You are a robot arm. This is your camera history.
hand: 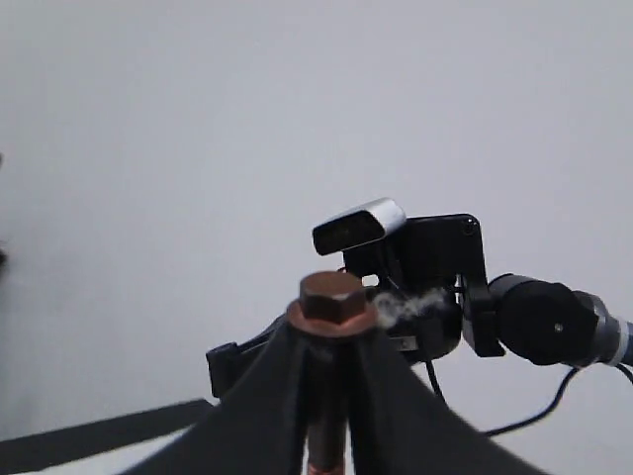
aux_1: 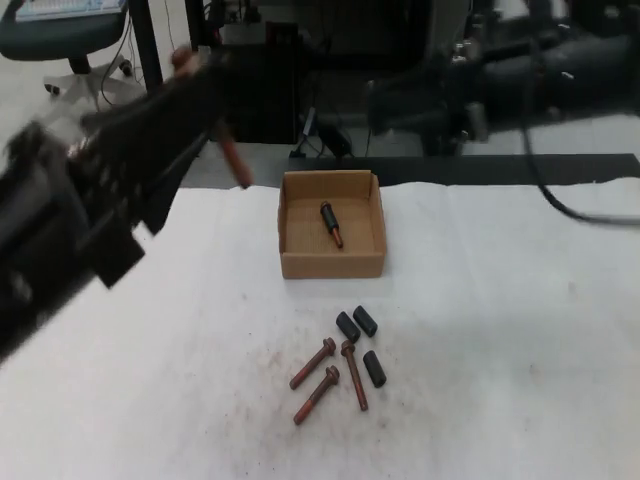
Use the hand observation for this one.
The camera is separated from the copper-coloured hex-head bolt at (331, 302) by 3.9 inches.
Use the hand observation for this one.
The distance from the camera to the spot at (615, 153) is 23.6 inches.
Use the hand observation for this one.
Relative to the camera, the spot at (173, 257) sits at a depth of 29.3 inches.
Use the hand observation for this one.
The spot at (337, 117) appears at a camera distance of 27.9 inches.
